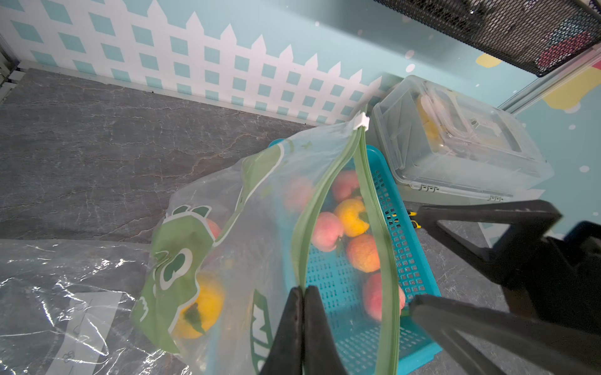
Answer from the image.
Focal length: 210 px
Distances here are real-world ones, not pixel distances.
The direct distance between pixel (278, 356) and pixel (448, 332) works out to 0.09 meters.
Compared with pixel (403, 120), pixel (522, 83) is farther from the lens by 0.15 meters.
The z-distance from the camera to pixel (448, 332) is 0.10 meters.
Of pixel (278, 356) and pixel (182, 167), nearest the camera position is pixel (278, 356).
The distance between the lens and pixel (119, 159) is 0.37 meters.
From the lens, pixel (444, 303) is about 0.10 meters away.
